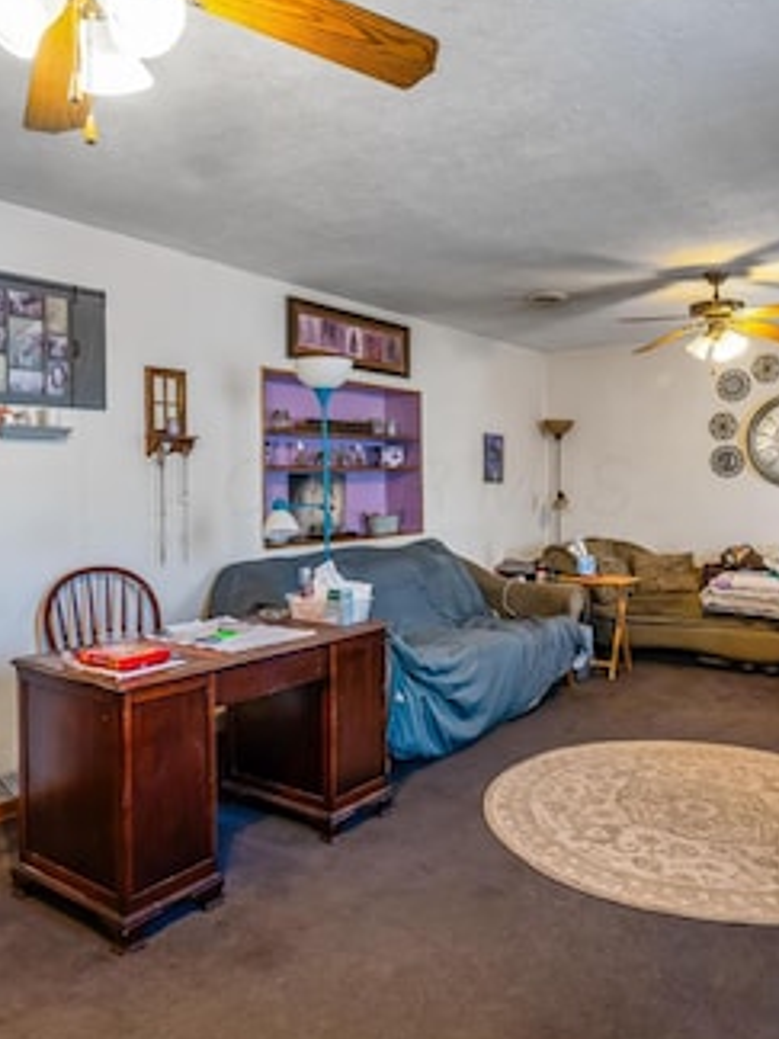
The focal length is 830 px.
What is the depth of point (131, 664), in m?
2.516
